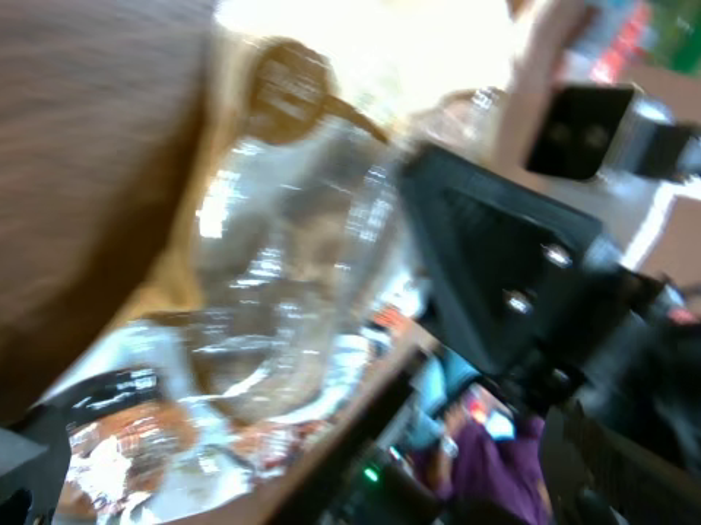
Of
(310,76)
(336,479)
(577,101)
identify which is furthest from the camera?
(336,479)

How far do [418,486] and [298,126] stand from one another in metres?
0.361

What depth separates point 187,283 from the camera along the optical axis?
100 millimetres

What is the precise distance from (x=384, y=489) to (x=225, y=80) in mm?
366

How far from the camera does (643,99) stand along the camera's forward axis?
0.638 feet

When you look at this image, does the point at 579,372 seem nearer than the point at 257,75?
No

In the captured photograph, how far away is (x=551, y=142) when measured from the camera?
0.220 m

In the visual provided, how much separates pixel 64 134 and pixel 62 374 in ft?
0.177

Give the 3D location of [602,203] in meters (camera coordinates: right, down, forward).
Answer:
(0.101, -0.024, 0.201)

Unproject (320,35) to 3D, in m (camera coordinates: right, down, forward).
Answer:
(-0.007, -0.054, 0.112)

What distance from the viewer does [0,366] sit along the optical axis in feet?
0.275

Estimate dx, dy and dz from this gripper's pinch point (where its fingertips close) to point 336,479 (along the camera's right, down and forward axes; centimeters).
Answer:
(-0.1, 13.7, 27.8)

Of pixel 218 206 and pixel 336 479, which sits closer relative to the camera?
pixel 218 206

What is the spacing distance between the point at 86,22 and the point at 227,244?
51mm

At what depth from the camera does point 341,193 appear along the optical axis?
131mm

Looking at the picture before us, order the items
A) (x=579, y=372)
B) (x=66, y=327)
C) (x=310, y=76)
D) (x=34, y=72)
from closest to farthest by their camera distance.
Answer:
(x=34, y=72) < (x=66, y=327) < (x=310, y=76) < (x=579, y=372)

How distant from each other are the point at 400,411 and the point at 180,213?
0.367m

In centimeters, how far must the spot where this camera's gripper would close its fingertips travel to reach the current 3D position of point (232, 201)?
5.1

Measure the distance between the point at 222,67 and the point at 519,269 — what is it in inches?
4.62

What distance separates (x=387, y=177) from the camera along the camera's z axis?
14.8 cm

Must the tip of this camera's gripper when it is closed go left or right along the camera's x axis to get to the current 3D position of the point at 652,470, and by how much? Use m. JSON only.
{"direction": "right", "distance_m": 0.053}

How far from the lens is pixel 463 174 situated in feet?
0.499

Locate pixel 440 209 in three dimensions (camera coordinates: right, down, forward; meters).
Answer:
(0.028, -0.017, 0.153)

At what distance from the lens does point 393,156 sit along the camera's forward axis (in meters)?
0.148

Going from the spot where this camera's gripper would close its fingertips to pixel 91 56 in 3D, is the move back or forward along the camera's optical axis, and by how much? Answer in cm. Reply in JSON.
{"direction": "back", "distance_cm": 2.4}

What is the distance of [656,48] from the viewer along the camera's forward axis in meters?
0.395

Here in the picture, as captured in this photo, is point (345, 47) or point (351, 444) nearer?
point (345, 47)
